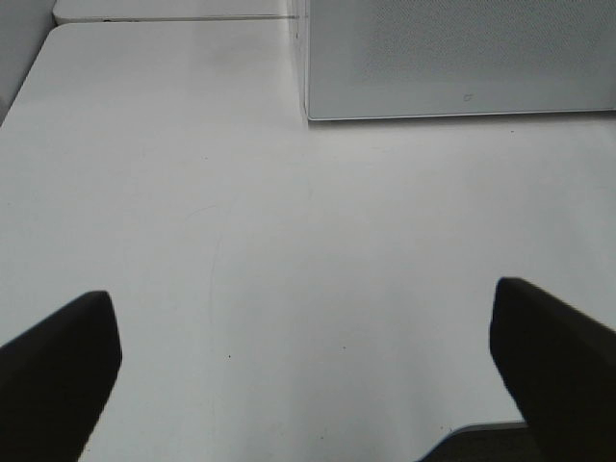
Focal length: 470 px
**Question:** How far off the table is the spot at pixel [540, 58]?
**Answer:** 8.0 cm.

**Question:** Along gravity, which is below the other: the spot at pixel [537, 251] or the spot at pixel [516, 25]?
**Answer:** The spot at pixel [537, 251].

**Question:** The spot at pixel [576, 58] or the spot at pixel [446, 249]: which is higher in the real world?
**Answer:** The spot at pixel [576, 58].

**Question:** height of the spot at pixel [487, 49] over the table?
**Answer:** 9.3 cm.

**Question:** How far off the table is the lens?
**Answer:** 36.7 cm.

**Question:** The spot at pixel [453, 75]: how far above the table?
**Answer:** 6.4 cm.

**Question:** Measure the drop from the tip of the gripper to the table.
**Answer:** 25.3 cm.

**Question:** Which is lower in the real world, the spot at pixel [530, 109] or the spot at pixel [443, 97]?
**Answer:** The spot at pixel [530, 109].

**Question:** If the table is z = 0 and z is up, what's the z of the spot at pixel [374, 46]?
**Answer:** 10.1 cm.

